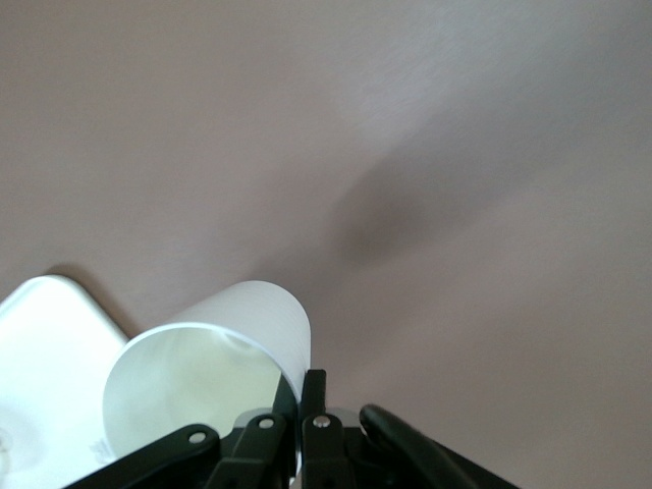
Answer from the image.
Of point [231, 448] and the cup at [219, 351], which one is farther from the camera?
The cup at [219, 351]
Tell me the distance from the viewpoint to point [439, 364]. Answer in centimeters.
31.1 centimeters
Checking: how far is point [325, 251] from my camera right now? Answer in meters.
0.298 meters
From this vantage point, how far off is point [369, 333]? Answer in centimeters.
31.1 centimeters
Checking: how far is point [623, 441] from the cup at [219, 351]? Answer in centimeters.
32.4 centimeters
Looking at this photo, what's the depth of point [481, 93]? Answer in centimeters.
25.7 centimeters
